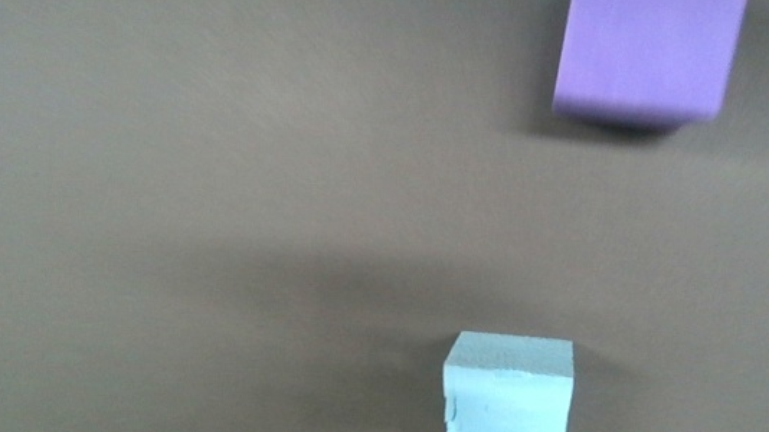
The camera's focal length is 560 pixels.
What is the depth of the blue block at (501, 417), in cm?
24.4
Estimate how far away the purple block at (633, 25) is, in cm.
20.5
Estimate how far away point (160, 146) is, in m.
0.324
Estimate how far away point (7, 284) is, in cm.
36.7
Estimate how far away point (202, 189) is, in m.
0.323
